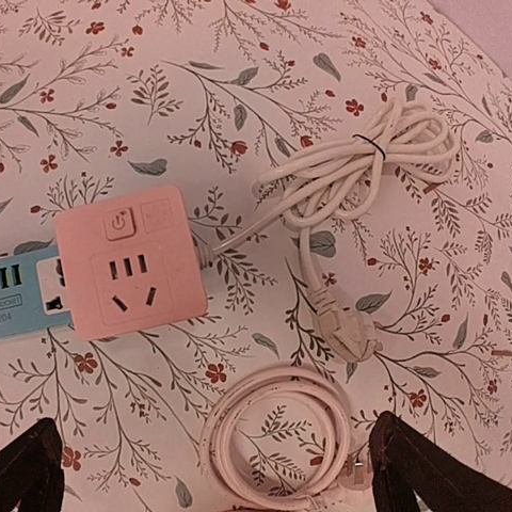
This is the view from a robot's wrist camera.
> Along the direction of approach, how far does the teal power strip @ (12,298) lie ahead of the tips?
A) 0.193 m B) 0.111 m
B) 0.111 m
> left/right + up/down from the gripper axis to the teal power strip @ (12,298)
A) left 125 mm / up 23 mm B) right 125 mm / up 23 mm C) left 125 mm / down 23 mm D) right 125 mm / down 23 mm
C) left 125 mm / down 23 mm
